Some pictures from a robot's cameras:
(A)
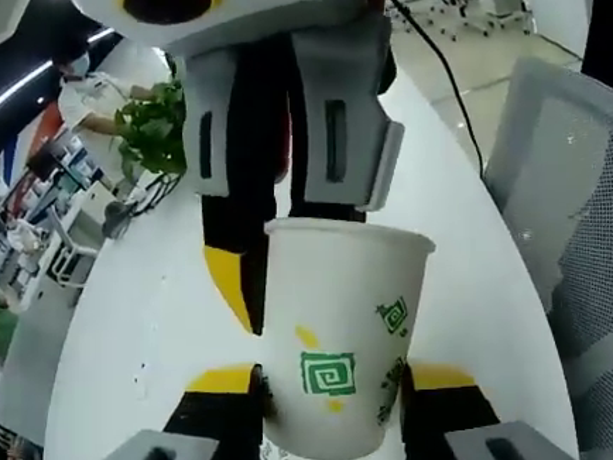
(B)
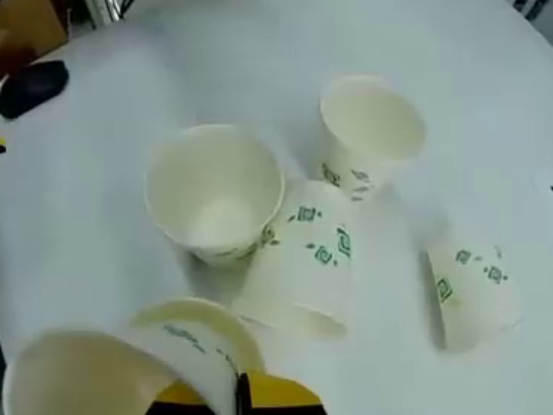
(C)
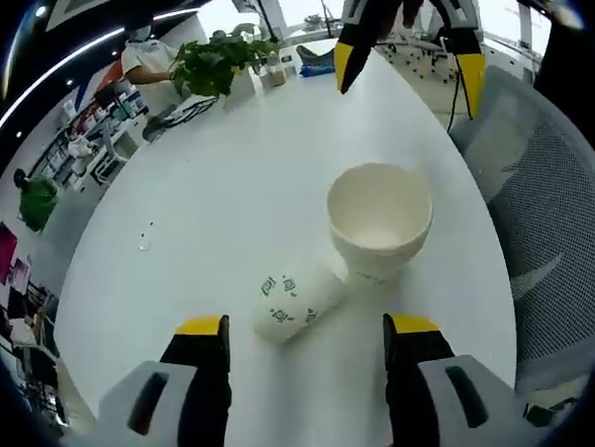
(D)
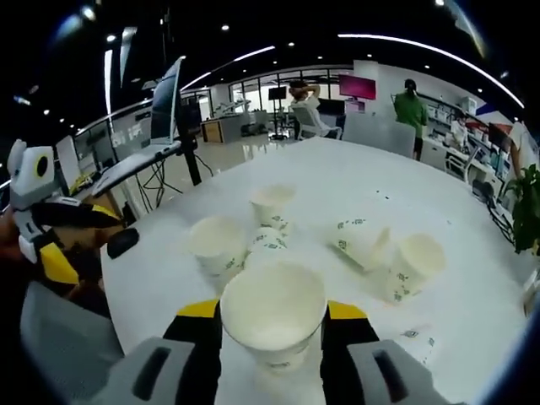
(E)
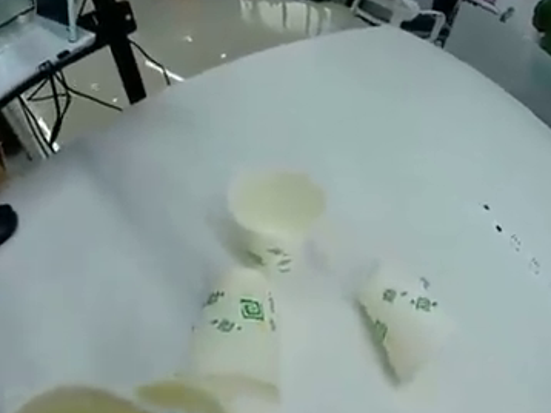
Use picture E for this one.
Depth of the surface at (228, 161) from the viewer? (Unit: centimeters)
around 38.3 centimeters
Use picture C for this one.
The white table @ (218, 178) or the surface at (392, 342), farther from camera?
the white table @ (218, 178)
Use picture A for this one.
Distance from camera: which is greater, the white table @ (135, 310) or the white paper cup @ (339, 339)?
the white table
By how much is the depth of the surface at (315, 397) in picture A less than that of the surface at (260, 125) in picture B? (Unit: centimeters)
19.1 centimeters
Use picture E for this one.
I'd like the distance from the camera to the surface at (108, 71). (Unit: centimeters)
around 212.0 centimeters
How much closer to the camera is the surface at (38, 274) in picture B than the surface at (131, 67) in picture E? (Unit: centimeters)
29.6 centimeters
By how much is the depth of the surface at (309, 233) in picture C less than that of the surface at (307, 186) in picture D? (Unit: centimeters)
19.6 centimeters
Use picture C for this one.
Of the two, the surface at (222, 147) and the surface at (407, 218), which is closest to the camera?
the surface at (407, 218)
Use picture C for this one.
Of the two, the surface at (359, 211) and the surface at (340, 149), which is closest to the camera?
the surface at (359, 211)
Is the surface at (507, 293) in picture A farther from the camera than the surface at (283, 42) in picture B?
no
